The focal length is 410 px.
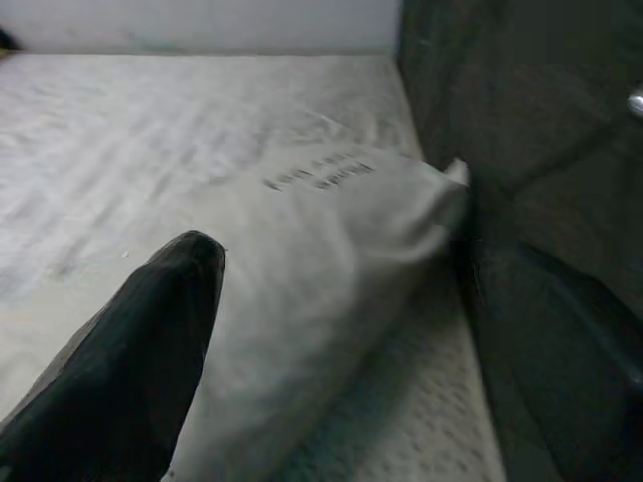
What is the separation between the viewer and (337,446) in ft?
1.372

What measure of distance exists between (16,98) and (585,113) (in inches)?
52.08

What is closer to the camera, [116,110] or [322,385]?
[322,385]

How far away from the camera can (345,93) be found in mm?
1075

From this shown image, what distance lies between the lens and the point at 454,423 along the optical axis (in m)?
0.430

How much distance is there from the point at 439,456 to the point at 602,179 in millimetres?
301

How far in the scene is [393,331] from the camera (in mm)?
515

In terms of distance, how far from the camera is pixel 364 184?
48.9 cm

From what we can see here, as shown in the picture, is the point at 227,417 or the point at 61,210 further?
the point at 61,210

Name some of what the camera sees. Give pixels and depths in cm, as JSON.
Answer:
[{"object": "pillow", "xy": [322, 252], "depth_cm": 41.0}]

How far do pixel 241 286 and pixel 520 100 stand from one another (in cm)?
31.6

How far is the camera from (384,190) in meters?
0.490

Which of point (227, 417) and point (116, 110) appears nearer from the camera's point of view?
point (227, 417)

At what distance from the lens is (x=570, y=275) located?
78 mm

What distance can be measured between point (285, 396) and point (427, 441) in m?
0.175

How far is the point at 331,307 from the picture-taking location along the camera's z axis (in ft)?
1.265

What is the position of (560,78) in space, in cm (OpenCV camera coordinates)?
(18.6, -12.4, 32.1)

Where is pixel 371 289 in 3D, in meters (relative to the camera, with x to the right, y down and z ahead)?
(0.048, 0.054, 0.414)
